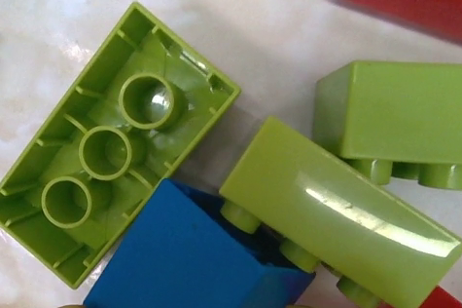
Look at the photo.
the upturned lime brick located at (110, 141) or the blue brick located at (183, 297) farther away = the upturned lime brick
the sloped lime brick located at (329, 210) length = 1.7 inches
